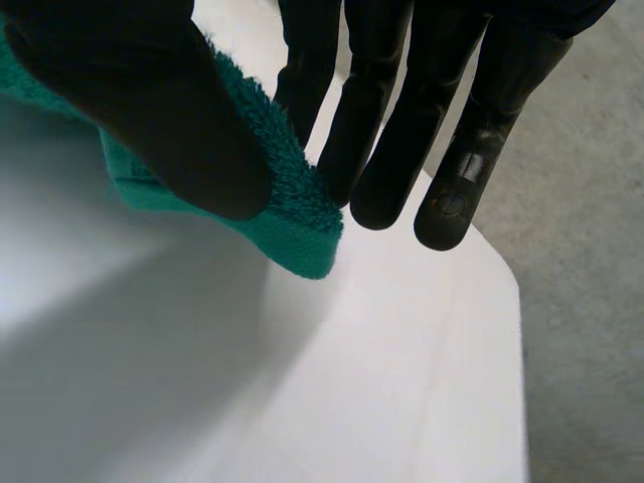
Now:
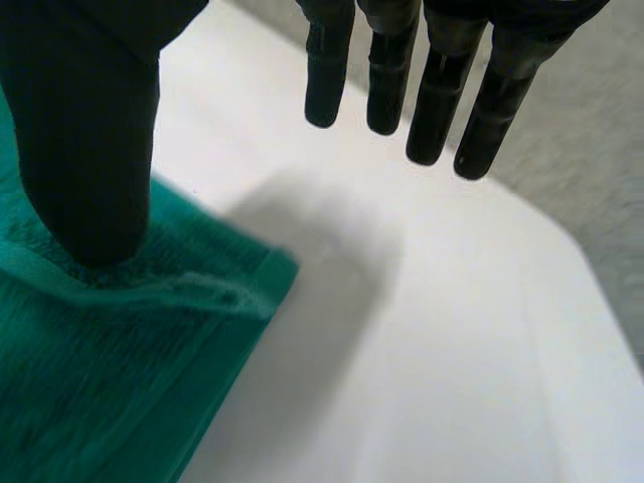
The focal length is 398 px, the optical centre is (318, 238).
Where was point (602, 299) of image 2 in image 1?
[517, 324]
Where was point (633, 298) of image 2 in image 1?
[553, 337]
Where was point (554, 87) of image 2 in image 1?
[526, 156]
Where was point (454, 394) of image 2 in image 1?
[378, 334]
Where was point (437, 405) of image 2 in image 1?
[366, 334]
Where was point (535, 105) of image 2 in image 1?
[509, 166]
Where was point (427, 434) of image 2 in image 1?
[356, 345]
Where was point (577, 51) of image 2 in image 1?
[547, 134]
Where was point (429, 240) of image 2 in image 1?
[394, 246]
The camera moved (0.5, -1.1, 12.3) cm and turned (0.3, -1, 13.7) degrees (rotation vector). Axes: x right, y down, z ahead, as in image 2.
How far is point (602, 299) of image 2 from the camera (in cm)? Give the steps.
In image 1: (517, 324)
Lens distortion: small
Corrected for the turn = (517, 324) rotated by (-0.3, 1, -13.7) degrees = (541, 276)
Disparity in x = 541 - 602 = -61 px
Pixels from centre = 541 - 318 = 223 px
Depth = (focal length * move right - pixels from centre * move ahead) / disparity = (398 * 0.5 - 223 * 12.3) / (-61) = (199 - 2742.9) / (-61) = -2543.9 / (-61) = 41.7 cm
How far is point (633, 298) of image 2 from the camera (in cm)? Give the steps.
In image 1: (553, 337)
Lens distortion: small
Corrected for the turn = (553, 337) rotated by (-0.3, 1, -13.7) degrees = (580, 280)
Disparity in x = 580 - 633 = -53 px
Pixels from centre = 580 - 318 = 262 px
Depth = (focal length * move right - pixels from centre * move ahead) / disparity = (398 * 0.5 - 262 * 12.3) / (-53) = (199 - 3222.6) / (-53) = -3023.6 / (-53) = 57.0 cm
